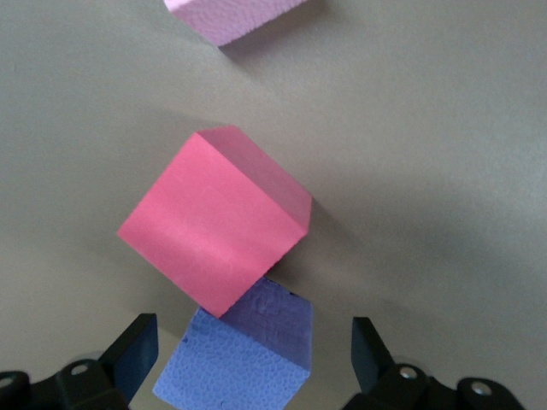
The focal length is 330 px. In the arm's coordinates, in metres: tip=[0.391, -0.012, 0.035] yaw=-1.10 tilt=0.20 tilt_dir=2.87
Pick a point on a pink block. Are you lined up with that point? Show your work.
Pink block: at (223, 213)
Where the gripper would land: (255, 333)
Error right in the picture ≈ -0.008 m
Error up in the picture ≈ 0.066 m
Picture right, in the arm's axes = (cos(yaw), sin(yaw)) = (cos(-1.10), sin(-1.10)) = (0.454, -0.891)
Picture up, in the arm's axes = (-sin(yaw), cos(yaw)) = (0.891, 0.454)
Move = error right * picture right + error up * picture up = -0.008 * (0.454, -0.891) + 0.066 * (0.891, 0.454) = (0.055, 0.037) m
New position = tip + move = (0.391, -0.012) + (0.055, 0.037) = (0.446, 0.025) m
Distance to move = sqrt(0.055^2 + 0.037^2) = 0.066 m
Lined up (within 0.02 m)? 0.066 >= 0.02, so no
